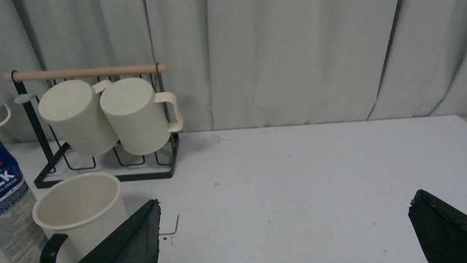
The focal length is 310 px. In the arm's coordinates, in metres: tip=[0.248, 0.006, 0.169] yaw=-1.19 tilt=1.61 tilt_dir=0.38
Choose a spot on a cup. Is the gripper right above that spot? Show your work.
Cup: pixel (133, 109)
Spot straight below the gripper: below the image
Error right in the image ≈ -0.169 m
Error up in the image ≈ 0.306 m
Image right, in the arm's axes = (cos(yaw), sin(yaw)) = (cos(-1.19), sin(-1.19)) = (0.372, -0.928)
Image up, in the arm's axes = (-sin(yaw), cos(yaw)) = (0.928, 0.372)
Move = error right × image right + error up × image up = -0.169 × (0.372, -0.928) + 0.306 × (0.928, 0.372) = (0.221, 0.271) m
Target = tip + move = (0.248, 0.006) + (0.221, 0.271) = (0.469, 0.277) m
Length of the move = √(0.221² + 0.271²) = 0.350 m
Lined up (within 0.02 m)? 0.350 ≥ 0.02, so no
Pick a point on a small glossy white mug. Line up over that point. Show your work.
Small glossy white mug: pixel (83, 207)
Spot straight below the gripper: below the image
Error right in the image ≈ -0.233 m
Error up in the image ≈ 0.232 m
Image right, in the arm's axes = (cos(yaw), sin(yaw)) = (cos(-1.19), sin(-1.19)) = (0.372, -0.928)
Image up, in the arm's axes = (-sin(yaw), cos(yaw)) = (0.928, 0.372)
Move = error right × image right + error up × image up = -0.233 × (0.372, -0.928) + 0.232 × (0.928, 0.372) = (0.129, 0.303) m
Target = tip + move = (0.248, 0.006) + (0.129, 0.303) = (0.377, 0.309) m
Length of the move = √(0.129² + 0.303²) = 0.329 m
Lined up to begin with (within 0.02 m)? 0.329 ≥ 0.02, so no
